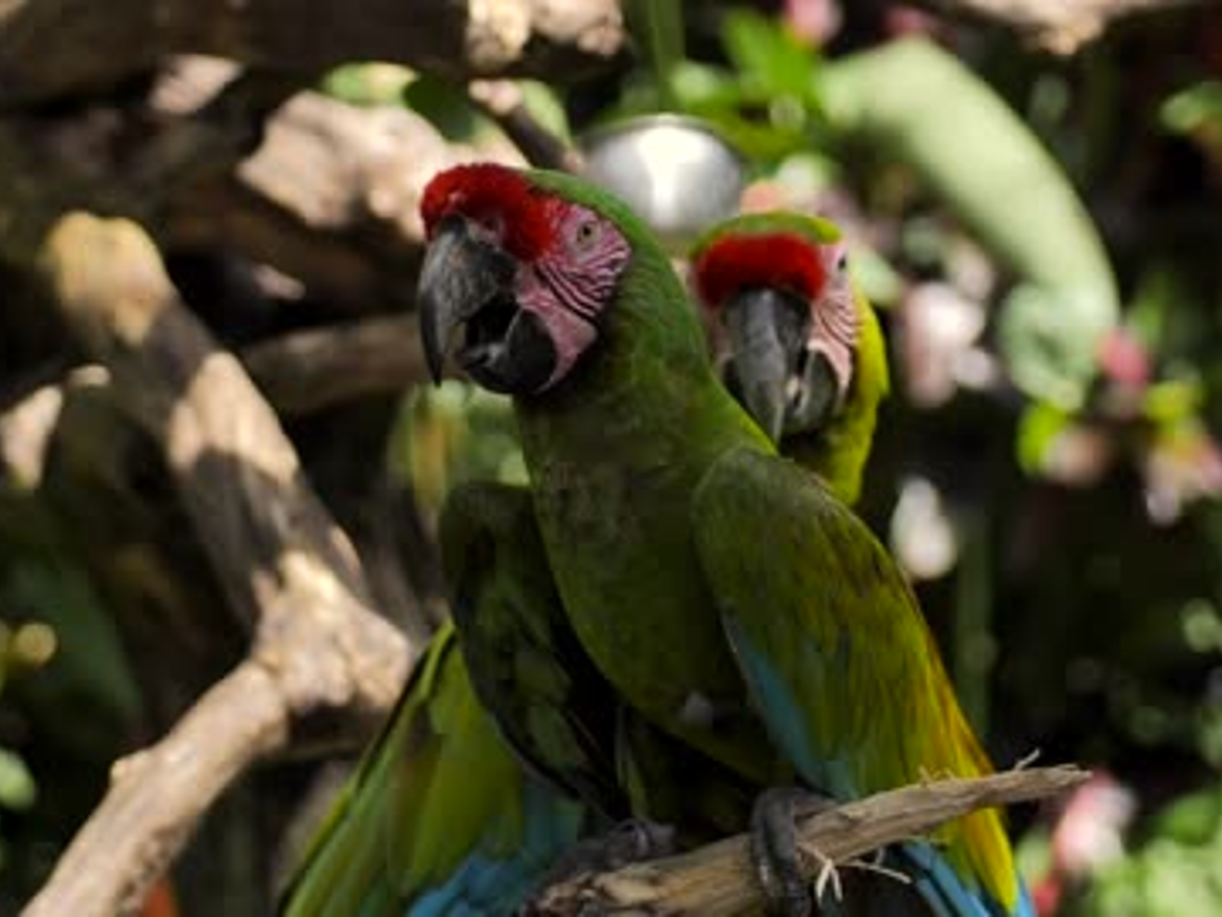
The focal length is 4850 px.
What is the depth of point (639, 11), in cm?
270.2
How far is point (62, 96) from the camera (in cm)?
286.0
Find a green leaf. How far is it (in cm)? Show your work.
Position in the image: (989, 202)
Edge pixels: (880, 49), (1094, 371)
Span in the image = √((1094 − 880)² + (371 − 49)²) = 387 px
Actual span ≈ 27.0 cm
Depth = focal length × actual span / span in the image = 4850 × 27.0 / 387 = 338.4 cm
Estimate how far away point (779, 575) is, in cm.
229.6
